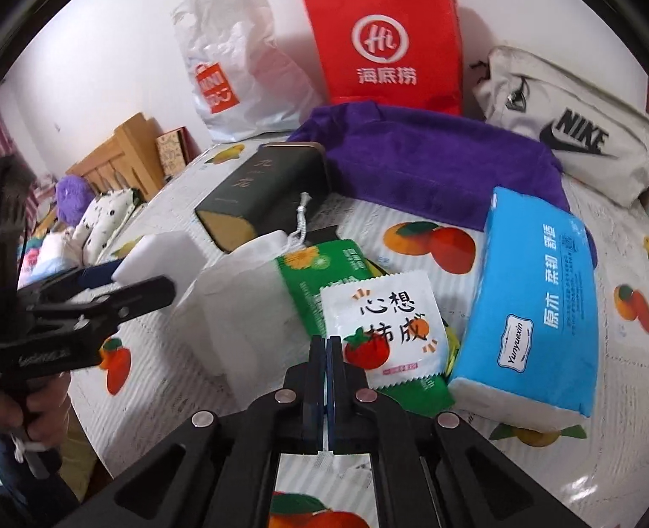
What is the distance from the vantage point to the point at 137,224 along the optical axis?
0.36 metres

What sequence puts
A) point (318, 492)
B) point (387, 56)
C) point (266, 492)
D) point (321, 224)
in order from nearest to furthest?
point (266, 492) < point (318, 492) < point (321, 224) < point (387, 56)

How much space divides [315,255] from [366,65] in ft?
1.17

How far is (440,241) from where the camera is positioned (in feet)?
0.71

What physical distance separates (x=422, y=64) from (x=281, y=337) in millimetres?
403

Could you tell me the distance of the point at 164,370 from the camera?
18.1 cm

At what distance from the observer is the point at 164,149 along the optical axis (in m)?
0.74

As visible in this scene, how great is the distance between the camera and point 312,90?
40.4cm

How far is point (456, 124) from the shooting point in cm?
31.6

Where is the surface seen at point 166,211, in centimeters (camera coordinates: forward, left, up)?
(35.7, 24.9, 8.6)

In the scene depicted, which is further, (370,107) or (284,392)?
(370,107)

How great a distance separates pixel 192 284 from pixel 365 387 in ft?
0.45

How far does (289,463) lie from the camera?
12.5 cm

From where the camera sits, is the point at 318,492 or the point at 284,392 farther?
the point at 318,492

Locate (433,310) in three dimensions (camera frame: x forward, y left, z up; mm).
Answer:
(135, -60, -25)

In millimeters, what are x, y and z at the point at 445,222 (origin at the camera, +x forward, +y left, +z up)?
(228, -114, 40)

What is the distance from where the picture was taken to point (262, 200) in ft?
0.66

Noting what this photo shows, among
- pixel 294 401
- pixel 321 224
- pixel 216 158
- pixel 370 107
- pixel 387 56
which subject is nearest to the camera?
pixel 294 401

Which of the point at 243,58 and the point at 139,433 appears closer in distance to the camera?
the point at 139,433

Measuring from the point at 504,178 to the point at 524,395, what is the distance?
0.867ft

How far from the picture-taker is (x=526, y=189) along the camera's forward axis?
233mm

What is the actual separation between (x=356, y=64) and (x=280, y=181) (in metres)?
0.29

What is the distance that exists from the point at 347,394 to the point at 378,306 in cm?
6.6
